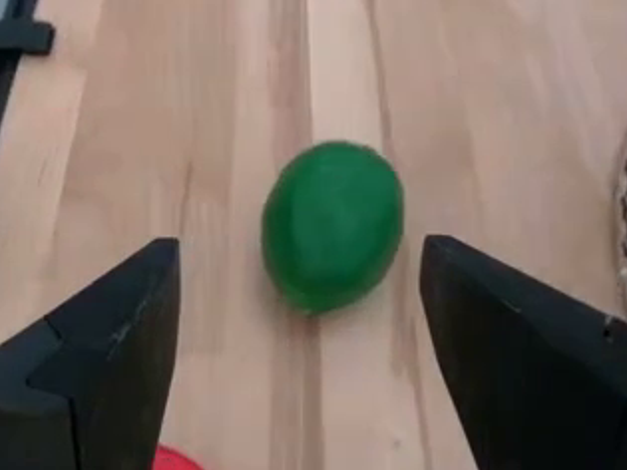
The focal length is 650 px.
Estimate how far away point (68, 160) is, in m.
0.365
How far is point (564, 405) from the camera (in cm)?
6.7
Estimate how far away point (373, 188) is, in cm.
29.9
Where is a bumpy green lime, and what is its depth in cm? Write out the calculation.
Pixel: (335, 206)
Edges: (332, 142), (332, 307)
Size in the image = 307 - 142 = 165 px
True size: about 7.8 cm
Distance from the camera = focal length * true size / size in the image = 650 * 7.8 / 165 = 30.7 cm
